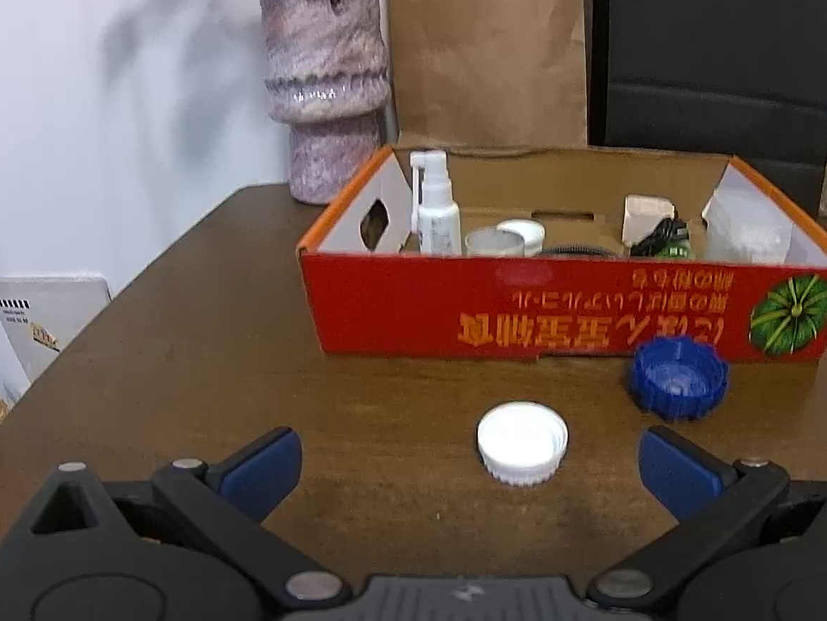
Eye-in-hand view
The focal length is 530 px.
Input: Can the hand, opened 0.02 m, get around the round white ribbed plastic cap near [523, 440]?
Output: No
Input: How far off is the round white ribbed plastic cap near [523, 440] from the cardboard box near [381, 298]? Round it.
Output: I get 11 cm.
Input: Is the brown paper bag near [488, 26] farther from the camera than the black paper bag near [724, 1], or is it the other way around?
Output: The brown paper bag is deeper.
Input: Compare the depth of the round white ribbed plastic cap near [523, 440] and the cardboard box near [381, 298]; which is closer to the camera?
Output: Should be the round white ribbed plastic cap.
